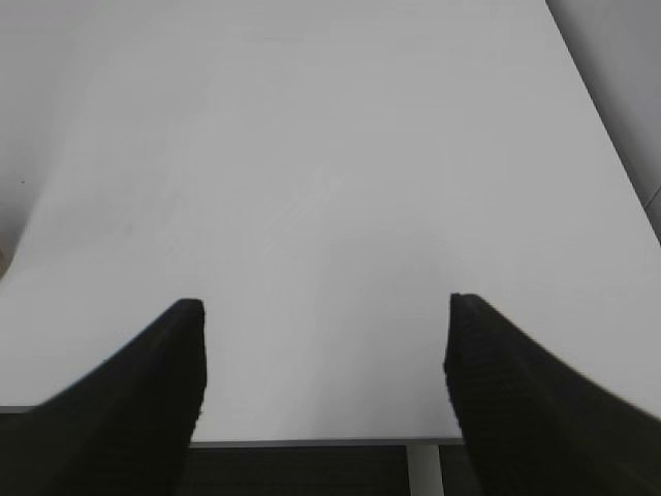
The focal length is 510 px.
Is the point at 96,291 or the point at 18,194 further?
the point at 18,194

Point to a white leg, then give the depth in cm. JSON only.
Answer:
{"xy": [421, 470], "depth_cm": 109.6}

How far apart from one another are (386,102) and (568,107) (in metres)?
0.175

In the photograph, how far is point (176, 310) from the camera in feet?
0.356

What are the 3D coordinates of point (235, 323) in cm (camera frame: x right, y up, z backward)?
(-7.1, -7.0, -37.2)

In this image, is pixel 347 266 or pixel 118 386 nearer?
pixel 118 386

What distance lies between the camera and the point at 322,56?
0.552m

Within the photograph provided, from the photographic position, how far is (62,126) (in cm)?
49.6

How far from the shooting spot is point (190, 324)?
0.106 meters

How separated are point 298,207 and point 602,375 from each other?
257 mm

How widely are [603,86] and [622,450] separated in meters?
0.576

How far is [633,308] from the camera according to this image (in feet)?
1.216

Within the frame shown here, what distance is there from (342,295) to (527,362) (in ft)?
0.979

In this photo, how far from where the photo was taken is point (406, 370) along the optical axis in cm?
34.9

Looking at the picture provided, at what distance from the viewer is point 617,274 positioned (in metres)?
0.387

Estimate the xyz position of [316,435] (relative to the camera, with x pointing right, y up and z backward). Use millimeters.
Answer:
(-11, -132, -326)

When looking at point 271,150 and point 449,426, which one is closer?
point 449,426

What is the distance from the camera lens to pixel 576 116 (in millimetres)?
487
